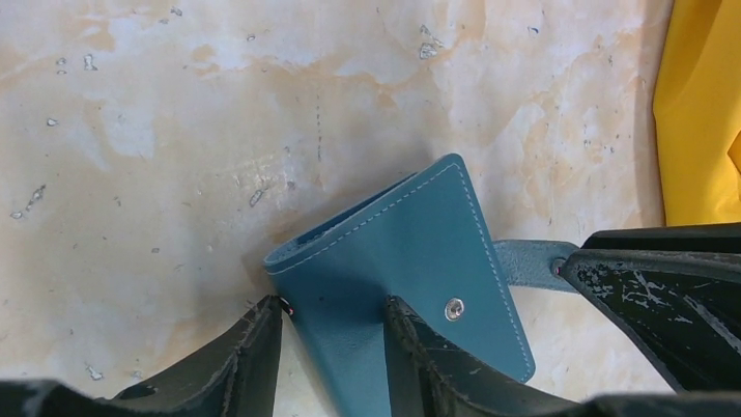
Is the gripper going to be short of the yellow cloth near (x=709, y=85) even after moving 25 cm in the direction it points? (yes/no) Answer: no
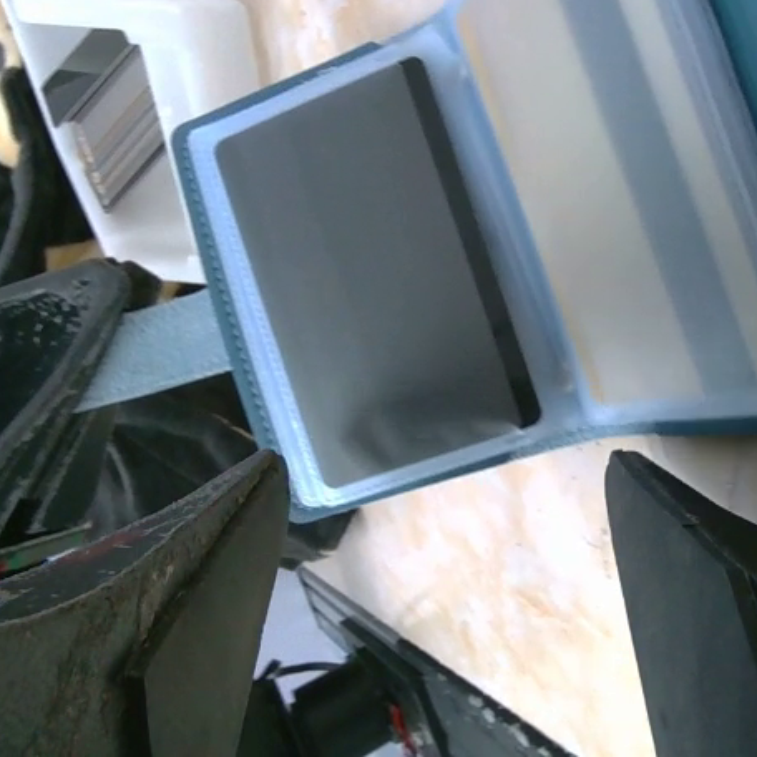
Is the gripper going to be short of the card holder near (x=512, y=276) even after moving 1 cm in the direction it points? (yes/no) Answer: yes
